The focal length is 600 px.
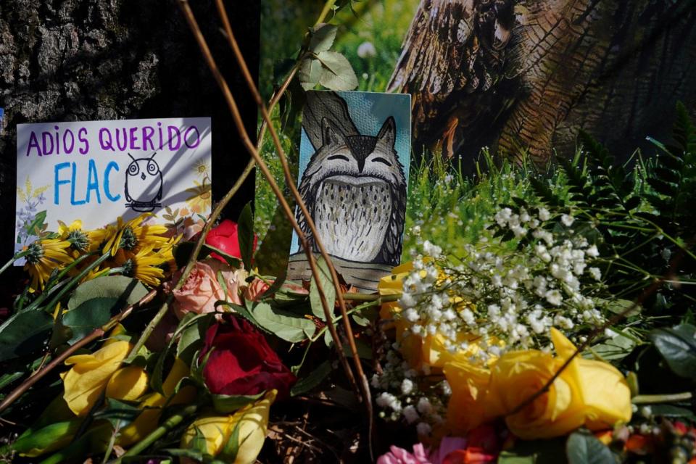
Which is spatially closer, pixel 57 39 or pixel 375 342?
pixel 375 342

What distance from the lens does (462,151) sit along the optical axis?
31.9 inches

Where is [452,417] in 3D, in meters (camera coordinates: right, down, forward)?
(0.09, 0.15, 0.50)

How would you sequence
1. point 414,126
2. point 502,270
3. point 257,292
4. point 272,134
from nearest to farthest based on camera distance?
point 272,134
point 502,270
point 257,292
point 414,126

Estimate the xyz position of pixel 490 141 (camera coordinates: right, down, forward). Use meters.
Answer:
(0.19, -0.12, 0.80)

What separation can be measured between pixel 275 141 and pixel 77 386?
36 centimetres

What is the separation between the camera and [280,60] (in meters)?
0.83

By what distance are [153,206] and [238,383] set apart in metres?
0.44

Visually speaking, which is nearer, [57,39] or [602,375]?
[602,375]

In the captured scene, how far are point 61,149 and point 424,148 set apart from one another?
0.55 metres

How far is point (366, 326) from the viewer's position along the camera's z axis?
2.19 feet

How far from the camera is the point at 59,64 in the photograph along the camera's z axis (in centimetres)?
89

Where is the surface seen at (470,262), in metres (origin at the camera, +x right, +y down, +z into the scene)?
(0.12, 0.03, 0.60)

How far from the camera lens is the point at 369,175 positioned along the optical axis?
32.7 inches

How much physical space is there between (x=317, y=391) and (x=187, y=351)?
0.47 feet

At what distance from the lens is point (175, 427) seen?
57 cm

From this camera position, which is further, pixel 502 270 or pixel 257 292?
pixel 257 292

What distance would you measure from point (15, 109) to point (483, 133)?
704 millimetres

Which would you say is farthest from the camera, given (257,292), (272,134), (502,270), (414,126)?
(414,126)

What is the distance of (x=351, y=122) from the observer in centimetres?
83

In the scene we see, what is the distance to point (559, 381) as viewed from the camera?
1.39ft

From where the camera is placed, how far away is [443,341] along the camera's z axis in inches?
21.5

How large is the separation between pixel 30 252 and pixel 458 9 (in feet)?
2.19
